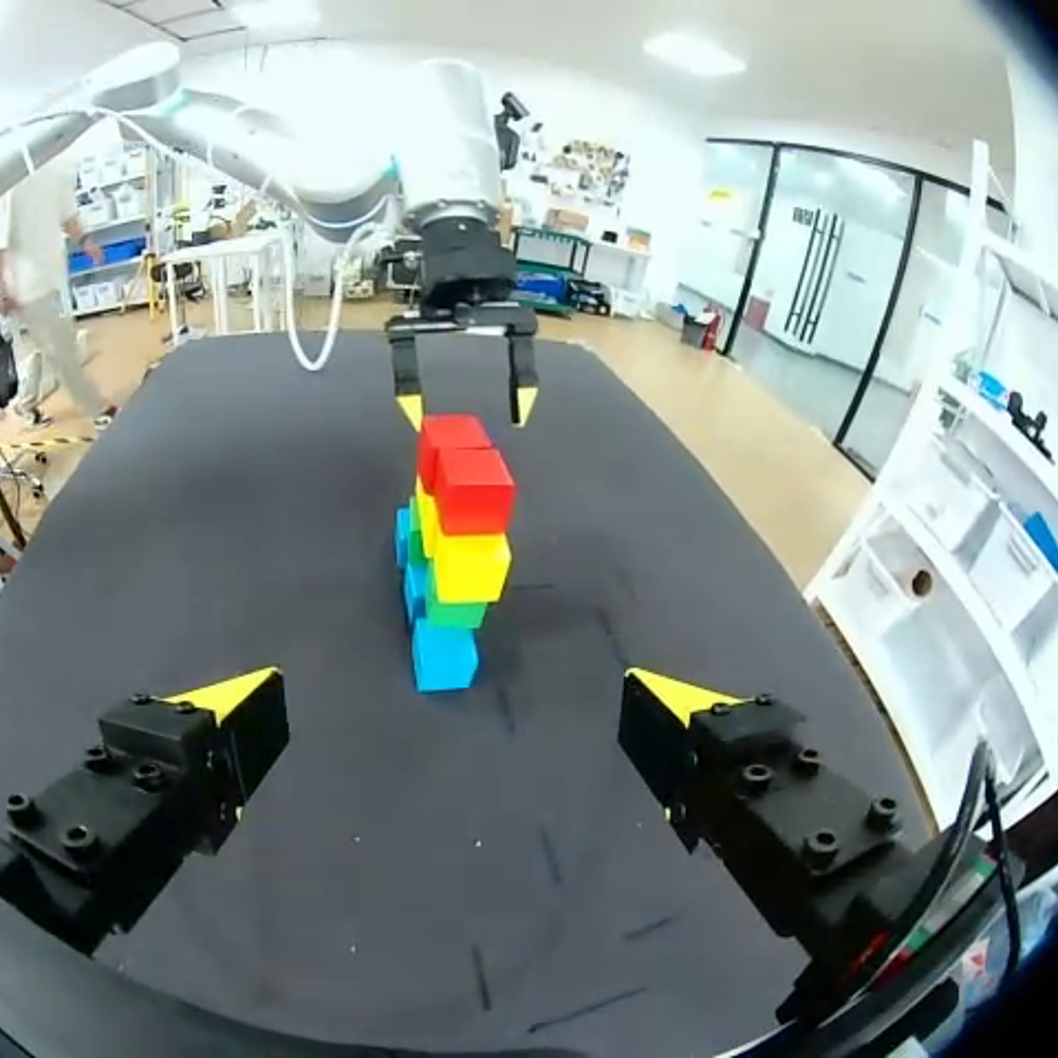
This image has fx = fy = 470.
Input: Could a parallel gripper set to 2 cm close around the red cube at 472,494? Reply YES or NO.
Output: NO
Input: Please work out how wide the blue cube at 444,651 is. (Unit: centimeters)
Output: About 3.4 cm
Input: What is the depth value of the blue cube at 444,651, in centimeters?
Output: About 23.5 cm
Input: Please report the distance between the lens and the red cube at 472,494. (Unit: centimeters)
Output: About 20.2 cm
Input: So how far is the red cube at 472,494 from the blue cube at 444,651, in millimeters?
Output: About 88 mm
